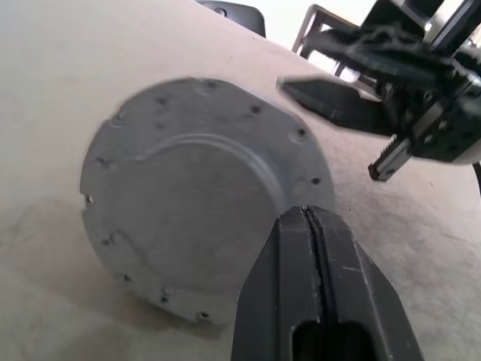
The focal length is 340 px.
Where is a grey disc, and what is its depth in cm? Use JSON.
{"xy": [191, 175], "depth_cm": 11.1}
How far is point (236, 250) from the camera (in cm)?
11.6
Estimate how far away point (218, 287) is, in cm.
12.0
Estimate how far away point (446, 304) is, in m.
0.209
